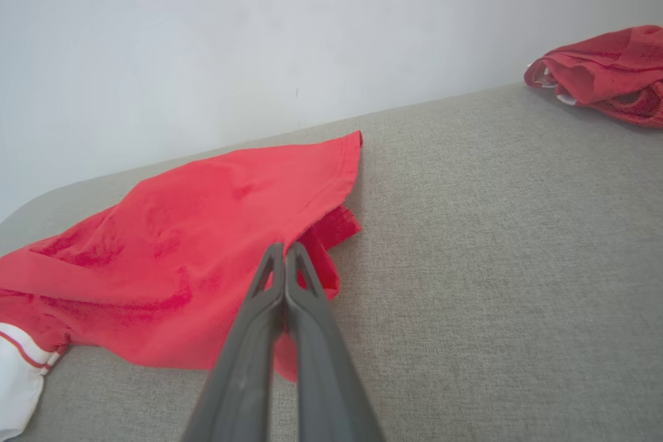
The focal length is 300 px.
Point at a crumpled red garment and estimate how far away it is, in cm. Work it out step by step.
Position in the image: (616, 67)
Edge pixels: (604, 113), (617, 31)
Apparent size = √((617 − 604)² + (113 − 31)²) = 83 px
Real size ≈ 6.2 cm
Distance = focal length × real size ÷ apparent size = 300 × 6.2 ÷ 83 = 22.4 cm
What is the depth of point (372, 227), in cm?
23.1
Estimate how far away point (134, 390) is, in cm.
19.9
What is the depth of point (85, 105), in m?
0.593
